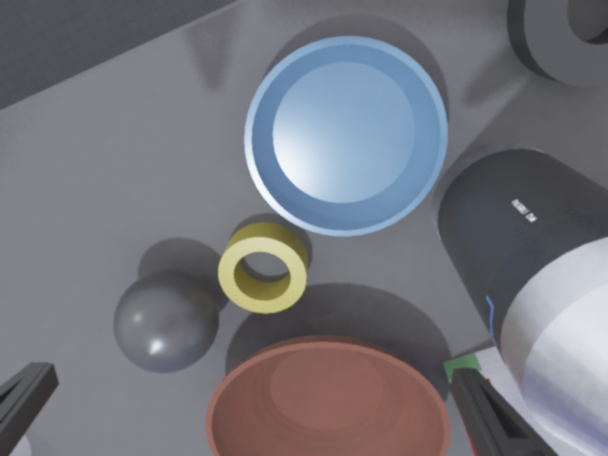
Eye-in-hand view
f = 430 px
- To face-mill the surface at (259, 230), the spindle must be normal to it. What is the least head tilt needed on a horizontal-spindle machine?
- roughly 0°
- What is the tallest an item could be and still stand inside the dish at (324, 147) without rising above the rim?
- roughly 1.7 centimetres
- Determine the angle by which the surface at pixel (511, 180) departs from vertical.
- roughly 0°
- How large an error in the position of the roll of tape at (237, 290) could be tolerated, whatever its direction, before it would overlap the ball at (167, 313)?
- roughly 0.7 centimetres
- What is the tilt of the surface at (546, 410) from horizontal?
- roughly 59°
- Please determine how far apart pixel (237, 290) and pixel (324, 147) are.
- roughly 9.3 centimetres
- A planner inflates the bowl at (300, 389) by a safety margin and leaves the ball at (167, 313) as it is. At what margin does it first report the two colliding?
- roughly 1.7 centimetres
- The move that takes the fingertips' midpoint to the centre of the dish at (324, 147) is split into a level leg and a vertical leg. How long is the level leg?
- roughly 3.9 centimetres
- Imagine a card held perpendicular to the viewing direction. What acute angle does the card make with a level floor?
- roughly 26°
